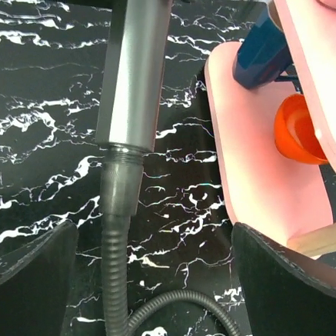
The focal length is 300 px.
The lateral correction needed for the orange cup at (298, 131) is to the right.
The axial distance from the jaws to the orange cup at (298, 131) is 27.7 cm.
Distance from the claw tips to the hose at (115, 292) is estimated at 4.0 cm.
